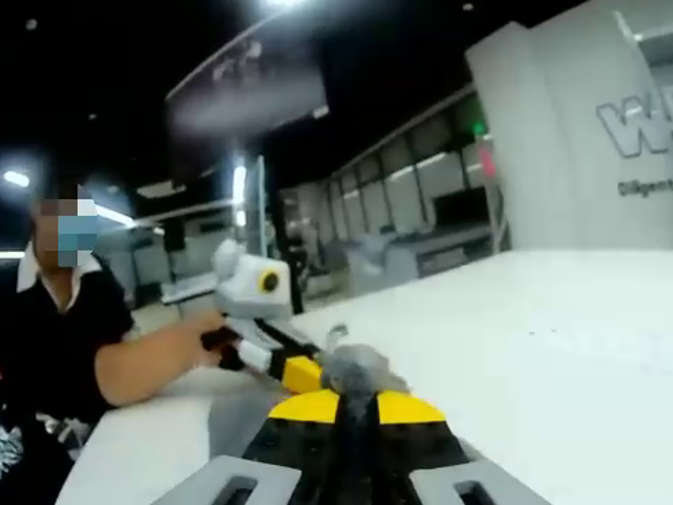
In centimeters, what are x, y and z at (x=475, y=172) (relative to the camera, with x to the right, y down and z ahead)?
(175.0, -102.1, 332.6)

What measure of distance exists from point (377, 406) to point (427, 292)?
0.621 meters

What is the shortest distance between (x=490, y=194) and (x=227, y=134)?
248.4 cm

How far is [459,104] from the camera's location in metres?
3.243

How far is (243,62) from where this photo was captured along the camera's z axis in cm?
62.5

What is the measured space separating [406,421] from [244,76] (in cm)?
79.0

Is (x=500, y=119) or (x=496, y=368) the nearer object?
(x=496, y=368)

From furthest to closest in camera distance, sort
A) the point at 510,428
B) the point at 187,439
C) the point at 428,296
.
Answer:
the point at 428,296, the point at 187,439, the point at 510,428

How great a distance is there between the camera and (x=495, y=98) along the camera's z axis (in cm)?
218.1

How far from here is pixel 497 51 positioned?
6.457 feet

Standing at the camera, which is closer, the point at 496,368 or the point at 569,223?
the point at 496,368

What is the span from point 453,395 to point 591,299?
0.338 m

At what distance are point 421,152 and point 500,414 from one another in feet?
14.152

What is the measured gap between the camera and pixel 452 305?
546 millimetres

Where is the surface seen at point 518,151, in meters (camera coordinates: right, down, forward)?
(1.624, -0.915, 2.161)

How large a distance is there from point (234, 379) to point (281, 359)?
0.199 meters

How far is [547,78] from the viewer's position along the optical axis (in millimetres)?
1690

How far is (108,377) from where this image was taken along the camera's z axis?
289 millimetres

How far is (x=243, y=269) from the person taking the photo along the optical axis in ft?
1.012

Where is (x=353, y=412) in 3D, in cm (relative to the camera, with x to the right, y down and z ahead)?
(0.6, 6.4, 10.4)

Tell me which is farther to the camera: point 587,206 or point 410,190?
point 410,190

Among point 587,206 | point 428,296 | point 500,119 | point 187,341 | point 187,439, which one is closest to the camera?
point 187,439

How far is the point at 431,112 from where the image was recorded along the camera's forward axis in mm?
3643
